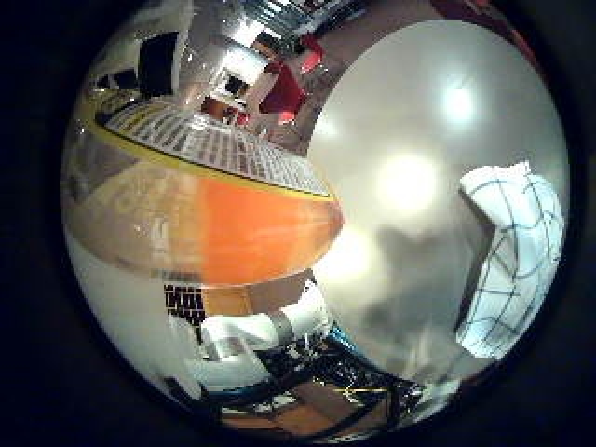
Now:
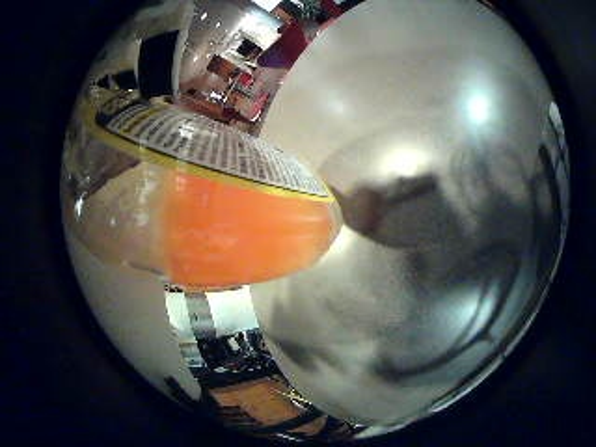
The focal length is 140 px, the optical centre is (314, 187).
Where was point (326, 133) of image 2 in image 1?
[356, 196]
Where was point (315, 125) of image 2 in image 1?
[348, 191]
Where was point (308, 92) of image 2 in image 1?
[336, 166]
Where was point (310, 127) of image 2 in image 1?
[345, 192]
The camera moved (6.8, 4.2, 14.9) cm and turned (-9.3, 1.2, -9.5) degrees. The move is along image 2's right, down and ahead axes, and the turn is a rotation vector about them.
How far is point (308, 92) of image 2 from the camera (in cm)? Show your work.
In image 1: (336, 166)
Lens distortion: too large to triangulate
Depth by eye: about 18.0 cm
